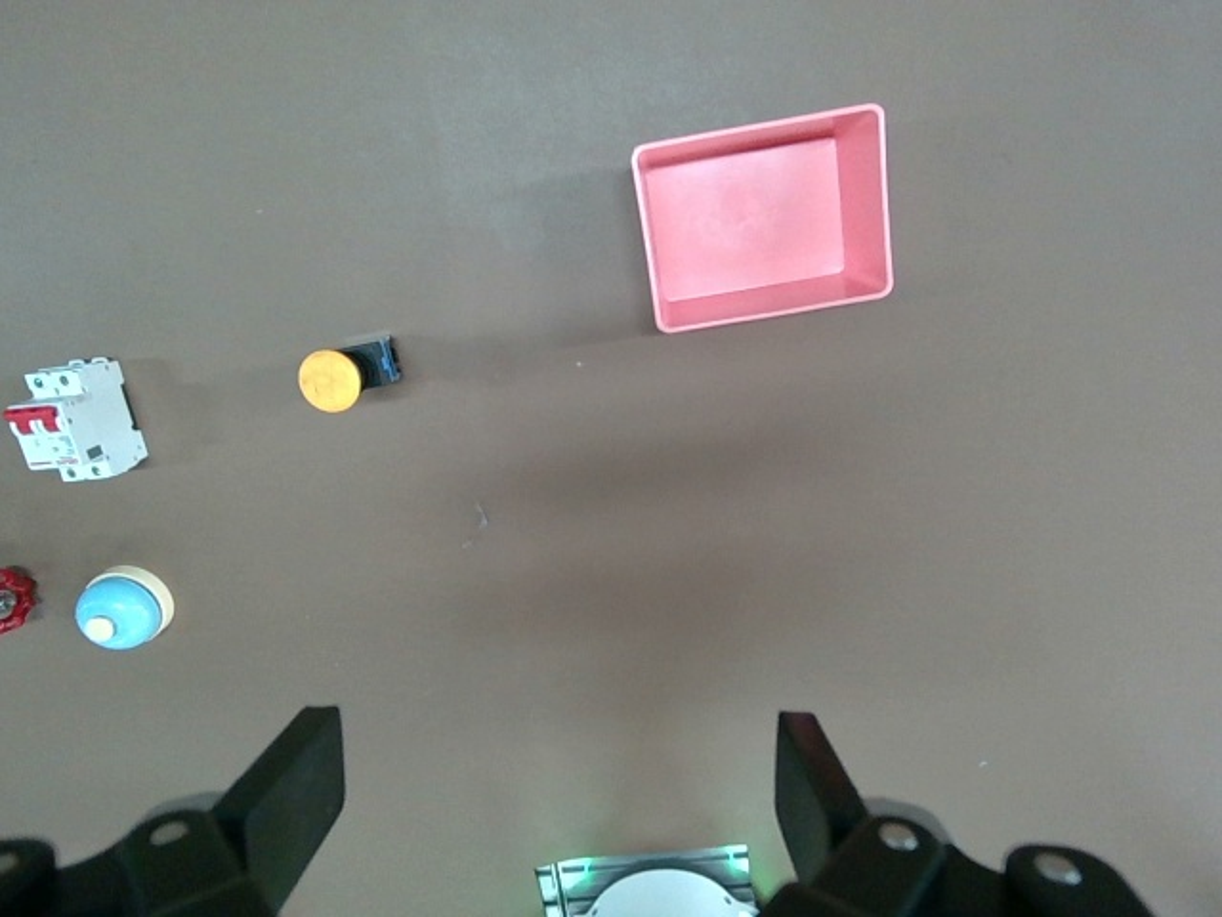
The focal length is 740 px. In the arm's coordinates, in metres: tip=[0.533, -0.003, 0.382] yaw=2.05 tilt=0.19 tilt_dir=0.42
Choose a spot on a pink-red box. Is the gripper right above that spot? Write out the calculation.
Pink-red box: pixel (764, 214)
Where the gripper would land: (600, 384)
Error right in the image ≈ 0.112 m
Error up in the image ≈ 0.115 m
Image right, in the arm's axes = (cos(yaw), sin(yaw)) = (cos(2.05), sin(2.05)) = (-0.461, 0.887)
Image up, in the arm's axes = (-sin(yaw), cos(yaw)) = (-0.887, -0.461)
Move = error right × image right + error up × image up = 0.112 × (-0.461, 0.887) + 0.115 × (-0.887, -0.461) = (-0.154, 0.046) m
Target = tip + move = (0.533, -0.003) + (-0.154, 0.046) = (0.379, 0.043) m
Length of the move = √((-0.154)² + 0.046²) = 0.161 m
Lined up (within 0.02 m)? 0.161 ≥ 0.02, so no
